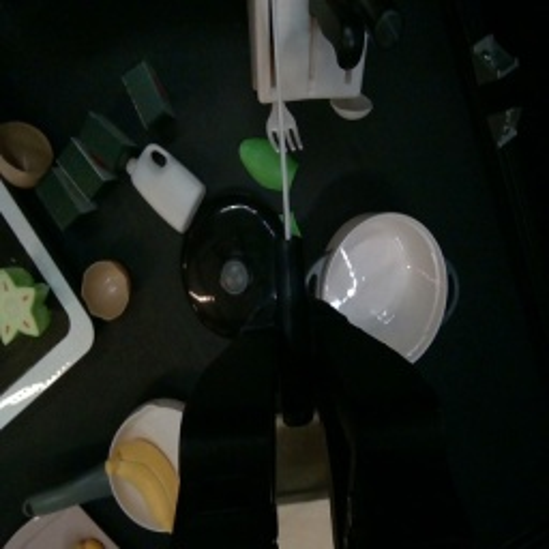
**Question:** Need to know if the spot at column 24, row 363 is further from the camera than the holder at column 299, row 54. Yes or no?
**Answer:** yes

**Question:** Distance from camera to the spot at column 67, row 453 minus distance to the spot at column 123, row 134: what is it? (in cm)
**Answer:** 5.9 centimeters

**Question:** How much farther than the spot at column 189, row 61 is the spot at column 460, row 307 from the camera? (in cm)
**Answer:** 5.6 centimeters

